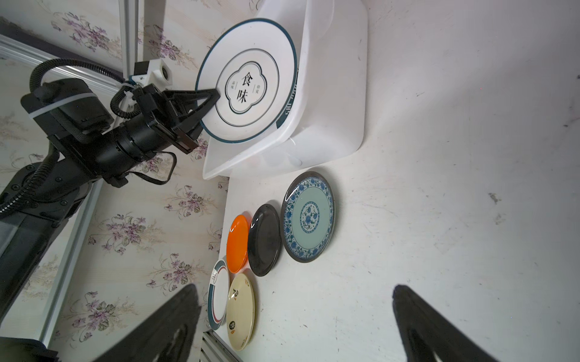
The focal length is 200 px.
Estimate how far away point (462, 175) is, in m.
0.207
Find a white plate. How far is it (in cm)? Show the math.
Pixel: (248, 65)
Endpoints: (238, 24), (256, 135)
Span in the image = √((256 − 238)² + (135 − 24)²) = 112 px
Physical span ≈ 17.5 cm
Distance from the camera = focal length × physical span ÷ span in the image = 200 × 17.5 ÷ 112 = 31.2 cm
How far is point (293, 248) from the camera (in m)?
0.384
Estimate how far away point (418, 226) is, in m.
0.230
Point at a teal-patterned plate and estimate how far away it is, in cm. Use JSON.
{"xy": [307, 213], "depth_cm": 38.6}
